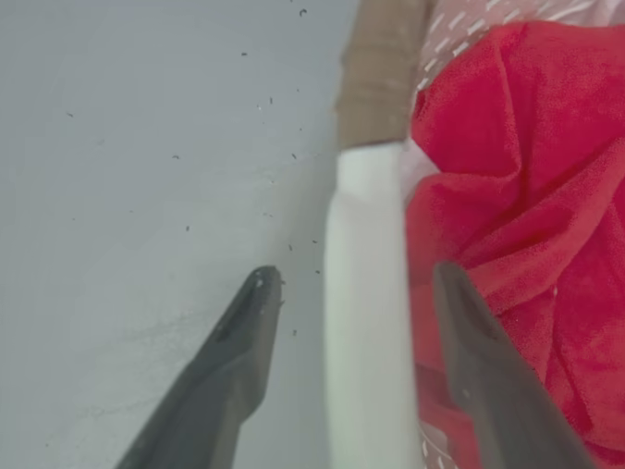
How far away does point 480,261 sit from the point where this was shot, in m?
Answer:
~0.157 metres
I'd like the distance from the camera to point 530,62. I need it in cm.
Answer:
~16.0 centimetres
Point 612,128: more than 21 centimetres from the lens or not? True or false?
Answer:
False
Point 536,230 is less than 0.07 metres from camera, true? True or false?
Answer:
False
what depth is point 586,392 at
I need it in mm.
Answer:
~159 millimetres
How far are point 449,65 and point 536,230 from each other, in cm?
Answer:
~7.4 centimetres
